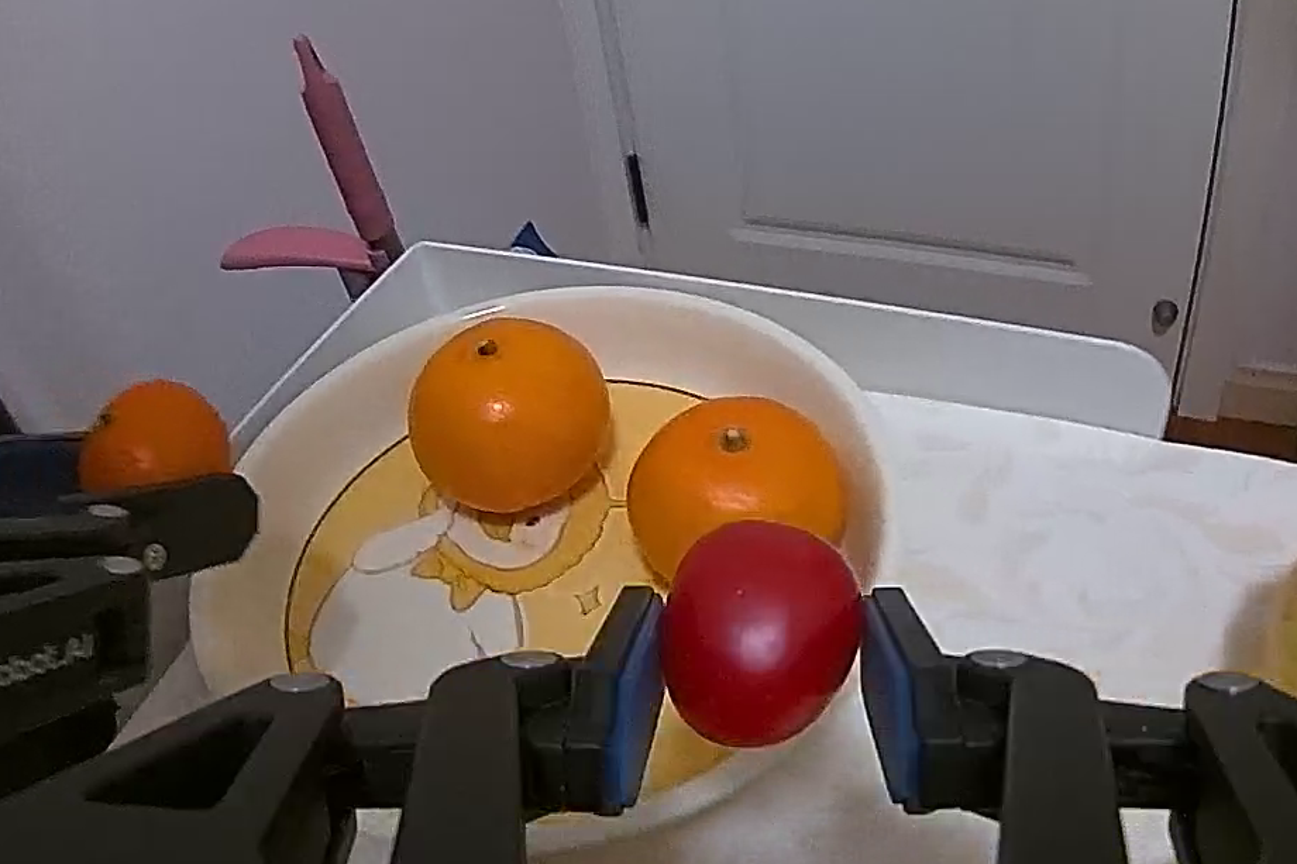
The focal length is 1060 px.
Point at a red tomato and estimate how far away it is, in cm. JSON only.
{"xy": [767, 619], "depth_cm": 13.2}
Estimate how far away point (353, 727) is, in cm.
9.1
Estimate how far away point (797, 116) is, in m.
1.31
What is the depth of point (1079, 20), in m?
1.10
